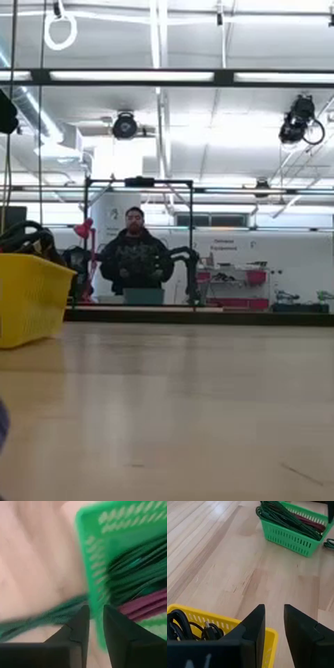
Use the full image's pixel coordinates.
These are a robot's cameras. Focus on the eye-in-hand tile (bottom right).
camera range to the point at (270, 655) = 0.172 m.
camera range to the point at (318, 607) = 0.267 m.
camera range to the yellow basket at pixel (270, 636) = 0.186 m.
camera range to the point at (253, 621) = 0.077 m.
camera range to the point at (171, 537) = 0.398 m.
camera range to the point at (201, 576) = 0.316 m.
